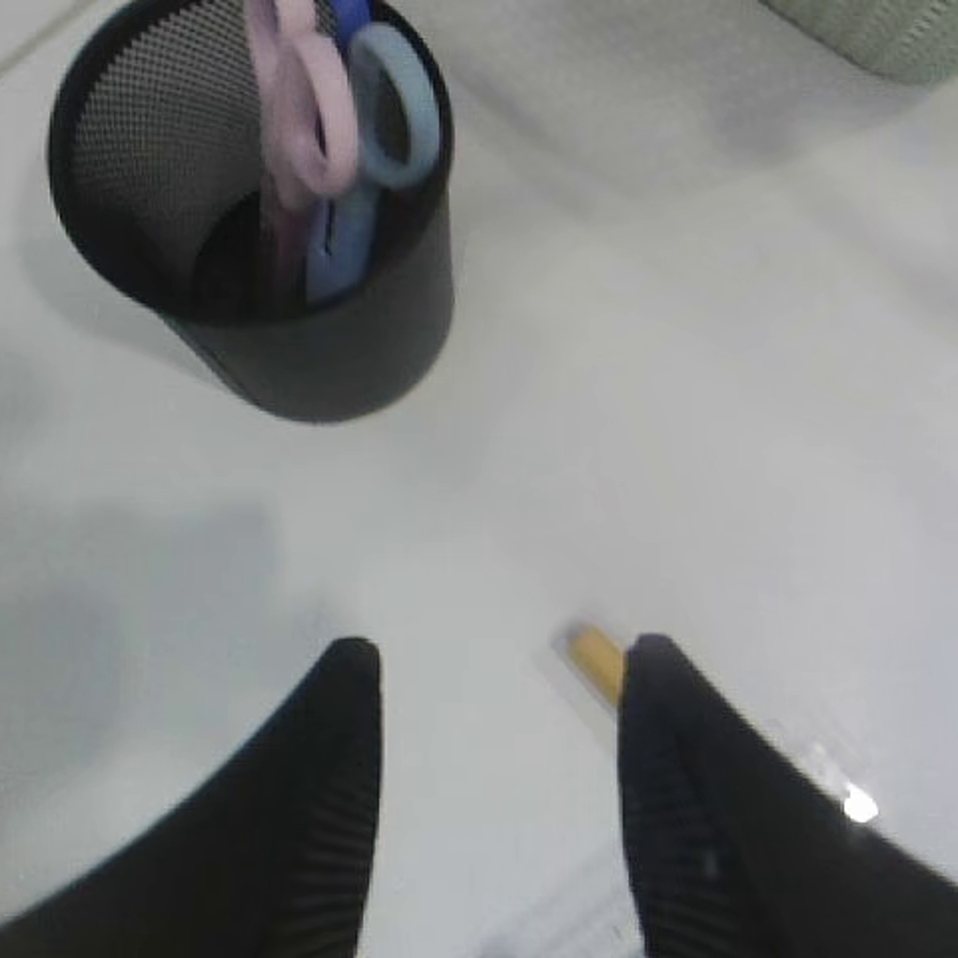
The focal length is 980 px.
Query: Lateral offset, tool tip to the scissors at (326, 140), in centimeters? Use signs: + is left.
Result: +3.6
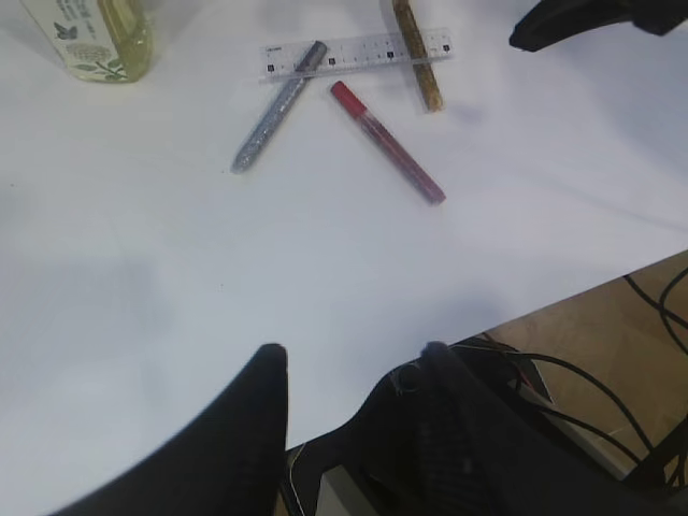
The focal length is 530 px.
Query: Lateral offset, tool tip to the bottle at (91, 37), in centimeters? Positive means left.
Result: +16.9
